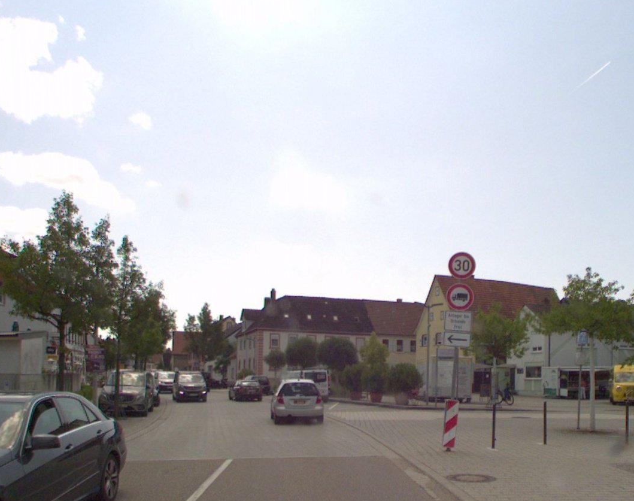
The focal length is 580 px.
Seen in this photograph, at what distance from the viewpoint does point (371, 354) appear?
193 ft

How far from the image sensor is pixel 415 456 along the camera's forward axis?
1071 cm

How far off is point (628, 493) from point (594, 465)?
2481 mm

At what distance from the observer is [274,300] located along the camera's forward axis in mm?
77460

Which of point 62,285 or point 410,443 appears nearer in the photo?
point 410,443

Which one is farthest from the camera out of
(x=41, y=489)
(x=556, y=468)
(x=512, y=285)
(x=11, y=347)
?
(x=512, y=285)

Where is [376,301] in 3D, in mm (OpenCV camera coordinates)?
(8182, 7042, 78045)

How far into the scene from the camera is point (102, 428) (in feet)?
22.9

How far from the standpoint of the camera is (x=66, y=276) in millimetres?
15050

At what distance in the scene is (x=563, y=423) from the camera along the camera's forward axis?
63.8 feet

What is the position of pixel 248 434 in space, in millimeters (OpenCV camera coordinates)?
(-2002, 5287, 16427)

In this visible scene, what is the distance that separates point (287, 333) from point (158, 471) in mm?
61250

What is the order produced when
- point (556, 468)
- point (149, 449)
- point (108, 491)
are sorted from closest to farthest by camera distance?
point (108, 491), point (556, 468), point (149, 449)

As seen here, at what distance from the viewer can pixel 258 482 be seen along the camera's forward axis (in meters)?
8.21

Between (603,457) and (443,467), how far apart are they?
3540 millimetres

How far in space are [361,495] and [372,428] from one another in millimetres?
10744

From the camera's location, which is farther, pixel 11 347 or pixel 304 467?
pixel 11 347

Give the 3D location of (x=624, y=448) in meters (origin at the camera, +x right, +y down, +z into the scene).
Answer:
(6.73, 4.20, 11.73)

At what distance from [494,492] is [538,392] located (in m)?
44.8

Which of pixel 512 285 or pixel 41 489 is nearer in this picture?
pixel 41 489

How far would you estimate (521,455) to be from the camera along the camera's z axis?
10632 mm

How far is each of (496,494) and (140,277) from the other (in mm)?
18800

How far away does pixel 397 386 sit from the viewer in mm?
28117
